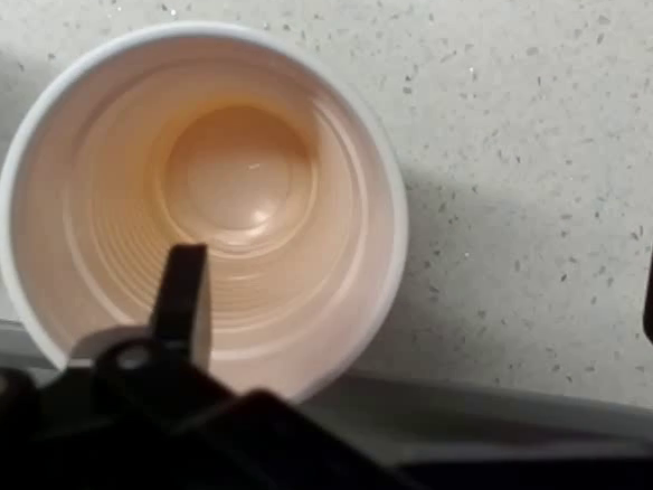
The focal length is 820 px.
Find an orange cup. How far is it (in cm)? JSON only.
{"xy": [196, 141], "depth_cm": 29.9}
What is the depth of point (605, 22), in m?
0.292
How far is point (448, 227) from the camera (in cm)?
30.0
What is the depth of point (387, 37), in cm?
29.4
